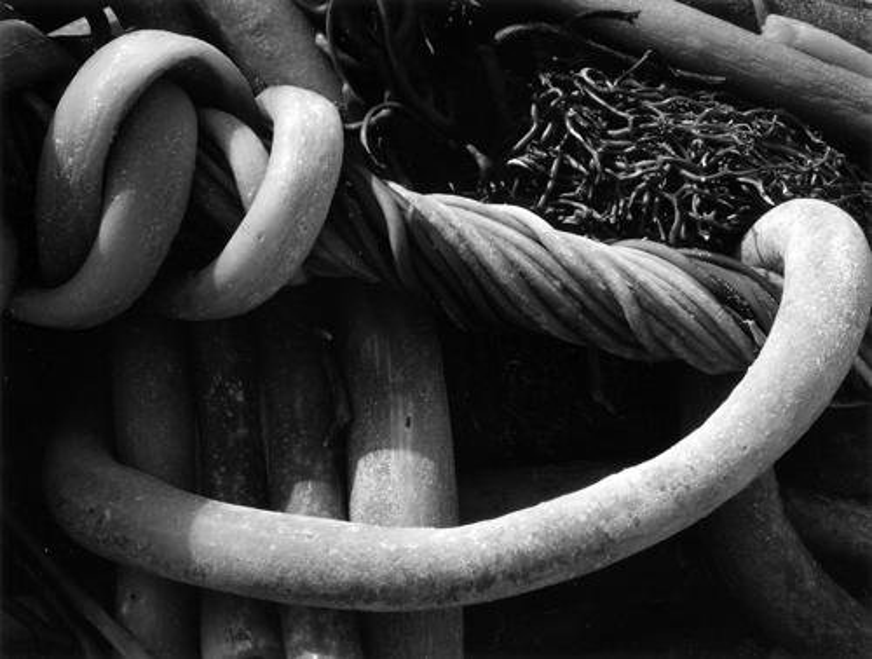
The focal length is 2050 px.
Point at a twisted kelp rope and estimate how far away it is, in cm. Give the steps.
Position in the image: (541, 278)
Edges: (328, 222), (764, 330)
Size in pixels = √((764 − 328)² + (330 − 222)²) = 449 px
Physical size ≈ 24.0 cm
Depth = focal length × physical size ÷ size in pixels = 2050 × 24.0 ÷ 449 = 109.6 cm
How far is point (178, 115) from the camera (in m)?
1.07
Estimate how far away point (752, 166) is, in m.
1.17
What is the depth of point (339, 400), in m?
1.13
